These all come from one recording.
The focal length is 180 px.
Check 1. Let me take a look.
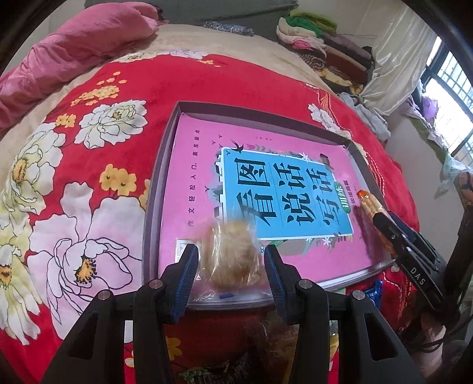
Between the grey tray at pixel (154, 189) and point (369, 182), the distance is 30.3 cm.
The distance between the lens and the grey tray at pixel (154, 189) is 13.8 cm.
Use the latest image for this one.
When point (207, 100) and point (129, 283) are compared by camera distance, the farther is point (207, 100).
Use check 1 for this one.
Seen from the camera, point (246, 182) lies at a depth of 19.4 cm.
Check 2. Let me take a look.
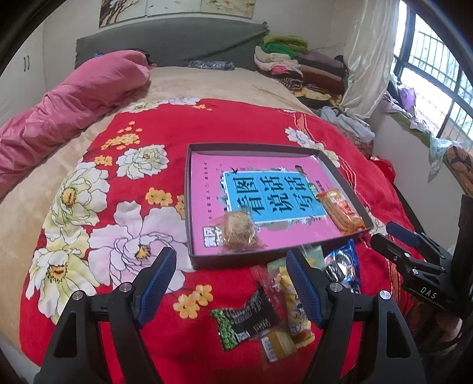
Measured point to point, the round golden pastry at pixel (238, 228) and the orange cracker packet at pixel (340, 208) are 18.0 cm apart.
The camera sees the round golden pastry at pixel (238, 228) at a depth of 21.6 cm.
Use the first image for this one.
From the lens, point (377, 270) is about 16.5 cm away.
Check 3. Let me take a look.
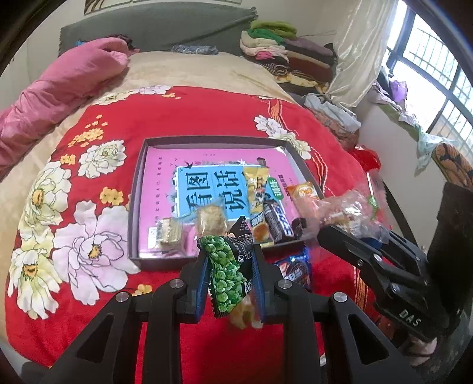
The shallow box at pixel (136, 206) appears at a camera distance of 22.9 cm.
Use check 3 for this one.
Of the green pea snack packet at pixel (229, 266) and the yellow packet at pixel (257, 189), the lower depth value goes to the green pea snack packet.
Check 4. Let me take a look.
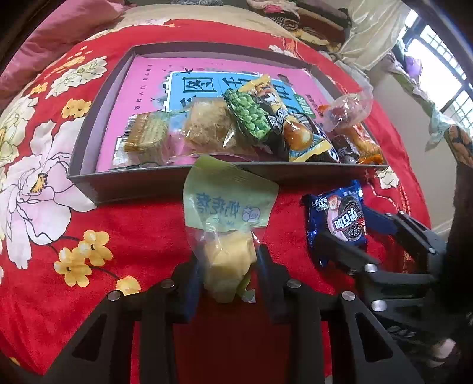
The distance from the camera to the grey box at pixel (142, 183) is 9.7 cm.
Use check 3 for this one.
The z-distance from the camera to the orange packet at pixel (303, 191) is 29.2 cm.
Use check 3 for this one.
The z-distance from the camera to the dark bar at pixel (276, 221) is 25.3 cm.
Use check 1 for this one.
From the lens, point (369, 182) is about 23.5 cm away.
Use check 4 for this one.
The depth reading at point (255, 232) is 11.9 cm.
